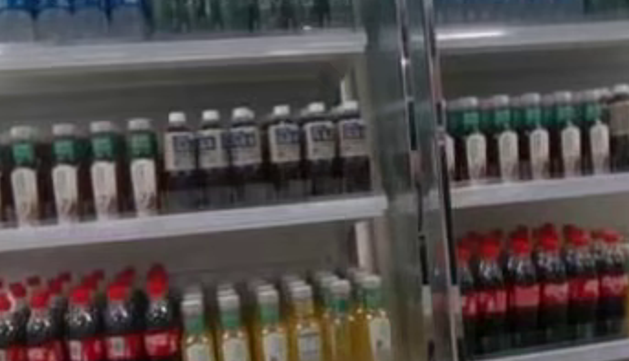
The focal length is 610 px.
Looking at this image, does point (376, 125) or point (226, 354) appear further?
point (376, 125)

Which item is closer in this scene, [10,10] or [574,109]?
[10,10]

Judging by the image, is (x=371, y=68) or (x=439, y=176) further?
(x=371, y=68)

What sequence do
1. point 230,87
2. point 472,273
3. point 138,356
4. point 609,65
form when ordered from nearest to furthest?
point 138,356, point 472,273, point 230,87, point 609,65

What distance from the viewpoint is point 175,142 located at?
117.6cm

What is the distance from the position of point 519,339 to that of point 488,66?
2.196ft

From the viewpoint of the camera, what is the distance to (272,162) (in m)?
1.225

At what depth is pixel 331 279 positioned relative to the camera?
1239 millimetres

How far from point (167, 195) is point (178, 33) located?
13.00 inches

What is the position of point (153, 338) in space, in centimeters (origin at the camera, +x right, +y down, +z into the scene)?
(-30.3, 29.6, 110.3)

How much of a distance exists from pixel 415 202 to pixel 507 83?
0.689 metres

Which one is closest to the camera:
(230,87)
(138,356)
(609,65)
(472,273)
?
(138,356)

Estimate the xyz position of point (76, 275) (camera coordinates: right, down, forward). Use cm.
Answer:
(-56.1, 22.3, 138.3)

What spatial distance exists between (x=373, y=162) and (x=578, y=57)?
2.153 ft

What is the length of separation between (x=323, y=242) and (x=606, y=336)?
26.46 inches

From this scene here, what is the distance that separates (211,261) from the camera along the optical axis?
1.450 metres

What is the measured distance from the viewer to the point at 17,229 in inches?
42.23

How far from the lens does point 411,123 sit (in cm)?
113.0

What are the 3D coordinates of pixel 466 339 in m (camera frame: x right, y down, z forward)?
(0.313, 0.329, 1.237)

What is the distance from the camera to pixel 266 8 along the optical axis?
127.7 centimetres

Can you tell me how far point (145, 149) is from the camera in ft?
3.844

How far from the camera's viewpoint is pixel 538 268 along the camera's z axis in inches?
50.60

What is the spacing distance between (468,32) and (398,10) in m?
0.257
